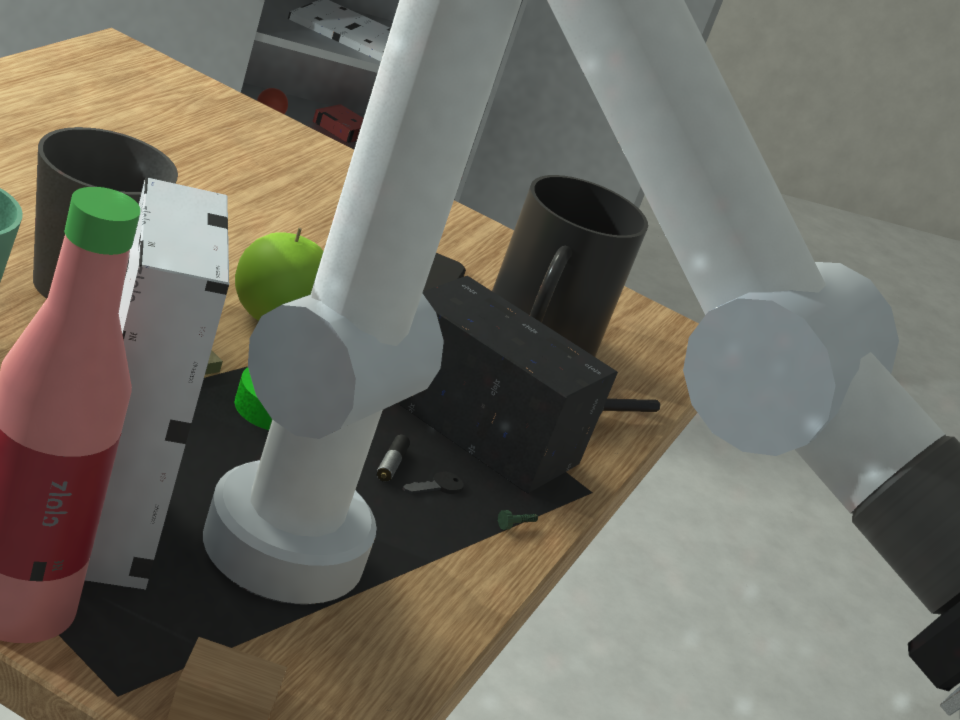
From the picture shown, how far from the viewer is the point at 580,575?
243.1cm

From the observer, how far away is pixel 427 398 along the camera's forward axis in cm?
108.4

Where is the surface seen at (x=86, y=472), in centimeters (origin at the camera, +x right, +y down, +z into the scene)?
(-18.3, 5.2, 75.9)

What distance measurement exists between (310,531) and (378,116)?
24.0 centimetres

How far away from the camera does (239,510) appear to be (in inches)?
34.96

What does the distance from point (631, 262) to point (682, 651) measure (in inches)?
49.89

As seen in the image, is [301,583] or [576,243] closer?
[301,583]

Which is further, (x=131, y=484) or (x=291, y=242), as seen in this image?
(x=291, y=242)

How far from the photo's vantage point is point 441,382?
1.074 m

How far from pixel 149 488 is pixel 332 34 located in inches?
83.46

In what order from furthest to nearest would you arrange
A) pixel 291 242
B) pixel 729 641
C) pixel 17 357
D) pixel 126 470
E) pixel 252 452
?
pixel 729 641
pixel 291 242
pixel 252 452
pixel 126 470
pixel 17 357

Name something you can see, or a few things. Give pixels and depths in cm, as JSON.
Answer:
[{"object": "bolt", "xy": [510, 519], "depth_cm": 100.8}, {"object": "box", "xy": [161, 367], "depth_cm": 79.1}]

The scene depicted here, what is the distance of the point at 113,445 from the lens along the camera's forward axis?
76.7 centimetres

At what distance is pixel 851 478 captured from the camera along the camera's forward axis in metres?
0.701

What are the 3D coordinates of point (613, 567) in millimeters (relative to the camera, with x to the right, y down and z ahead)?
(202, 314, 2476)

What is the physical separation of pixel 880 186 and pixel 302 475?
3465 millimetres

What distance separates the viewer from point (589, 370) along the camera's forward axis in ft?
3.474

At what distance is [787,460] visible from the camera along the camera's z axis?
293.2 cm
